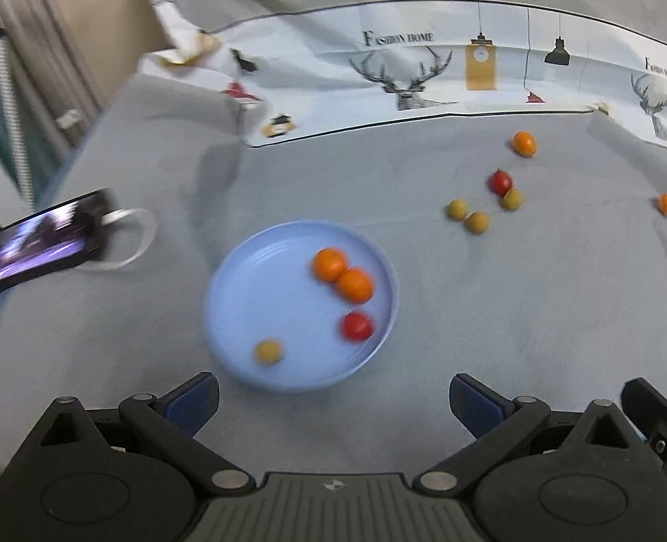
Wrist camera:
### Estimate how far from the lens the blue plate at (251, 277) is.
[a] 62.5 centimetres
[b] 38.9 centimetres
b

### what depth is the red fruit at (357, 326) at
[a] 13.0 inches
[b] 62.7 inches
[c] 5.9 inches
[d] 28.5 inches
a

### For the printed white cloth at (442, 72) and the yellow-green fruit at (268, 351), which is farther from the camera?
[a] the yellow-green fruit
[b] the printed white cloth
b

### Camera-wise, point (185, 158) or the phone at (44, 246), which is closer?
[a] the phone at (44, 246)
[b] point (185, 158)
a

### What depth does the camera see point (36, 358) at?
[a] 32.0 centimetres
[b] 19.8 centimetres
b

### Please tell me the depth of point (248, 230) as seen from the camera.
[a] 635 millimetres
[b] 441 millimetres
b

